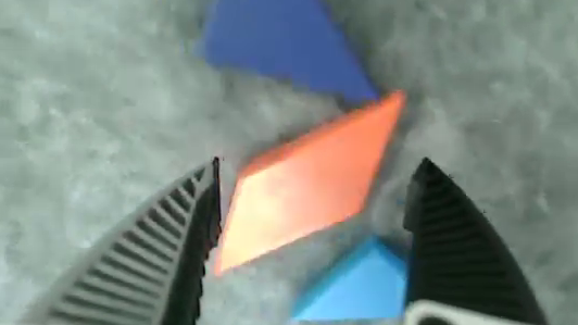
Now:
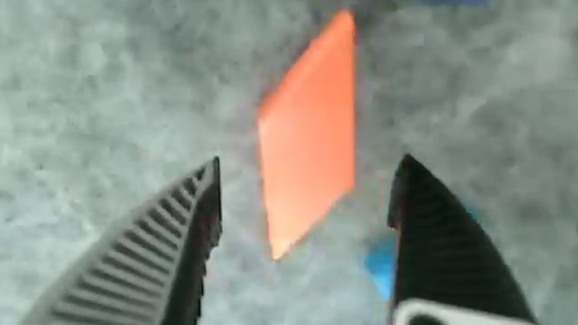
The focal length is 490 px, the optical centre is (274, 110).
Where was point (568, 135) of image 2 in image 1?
hidden
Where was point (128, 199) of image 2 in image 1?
[47, 239]
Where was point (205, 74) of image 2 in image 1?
[127, 130]
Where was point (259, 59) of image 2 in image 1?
[176, 121]
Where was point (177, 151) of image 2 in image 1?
[96, 198]
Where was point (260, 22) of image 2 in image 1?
[178, 89]
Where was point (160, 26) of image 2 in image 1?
[88, 84]
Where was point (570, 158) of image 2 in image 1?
hidden
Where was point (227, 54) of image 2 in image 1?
[147, 115]
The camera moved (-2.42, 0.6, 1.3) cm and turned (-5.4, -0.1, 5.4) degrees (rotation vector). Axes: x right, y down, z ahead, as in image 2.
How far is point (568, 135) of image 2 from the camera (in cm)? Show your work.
Match in image 1: hidden, so can't triangulate
Depth ~ 13.8 cm
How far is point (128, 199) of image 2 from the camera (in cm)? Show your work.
Match in image 1: (47, 239)
Lens distortion: small
Without the rotation = (47, 239) rotated by (5.4, 0.1, -5.4) degrees = (64, 211)
Shift in x = 64 - 128 = -64 px
Pixels from centre = 64 - 274 = -210 px
Depth = (focal length * move right - pixels from centre * move ahead) / shift = (490 * (-2.42) - (-210) * 1.3) / (-64) = (-1185.8 - (-273)) / (-64) = -912.8 / (-64) = 14.3 cm
